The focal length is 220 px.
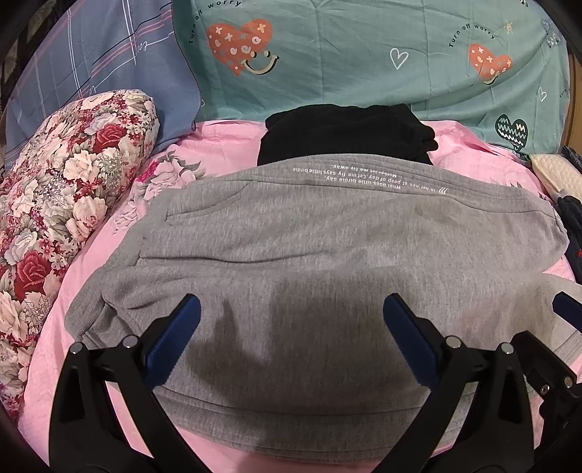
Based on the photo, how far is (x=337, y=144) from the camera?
291mm

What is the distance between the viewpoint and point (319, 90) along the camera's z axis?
407 mm

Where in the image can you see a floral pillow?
(66, 197)

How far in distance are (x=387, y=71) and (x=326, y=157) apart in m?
0.300

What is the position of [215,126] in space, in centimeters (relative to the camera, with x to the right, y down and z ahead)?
(-15.4, -21.5, 40.3)

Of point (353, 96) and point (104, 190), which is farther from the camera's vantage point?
point (353, 96)

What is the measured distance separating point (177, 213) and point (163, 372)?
0.667 ft

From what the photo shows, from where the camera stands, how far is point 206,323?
5.34 inches

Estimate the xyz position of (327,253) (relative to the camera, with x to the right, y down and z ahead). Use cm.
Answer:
(3.5, 2.1, 20.9)

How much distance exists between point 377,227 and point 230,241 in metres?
0.152

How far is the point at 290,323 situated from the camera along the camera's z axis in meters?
0.131

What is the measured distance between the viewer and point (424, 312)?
0.123 metres

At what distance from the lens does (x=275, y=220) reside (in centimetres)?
22.7

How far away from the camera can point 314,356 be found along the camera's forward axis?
120mm

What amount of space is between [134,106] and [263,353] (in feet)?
1.581

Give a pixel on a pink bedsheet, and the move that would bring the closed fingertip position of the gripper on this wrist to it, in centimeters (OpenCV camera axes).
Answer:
(226, 142), offset (-12.3, -20.5, 26.1)

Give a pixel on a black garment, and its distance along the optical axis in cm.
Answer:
[346, 131], 30.0 cm

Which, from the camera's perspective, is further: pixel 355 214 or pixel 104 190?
pixel 104 190

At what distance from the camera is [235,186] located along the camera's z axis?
250 millimetres

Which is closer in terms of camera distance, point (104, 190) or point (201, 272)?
point (201, 272)
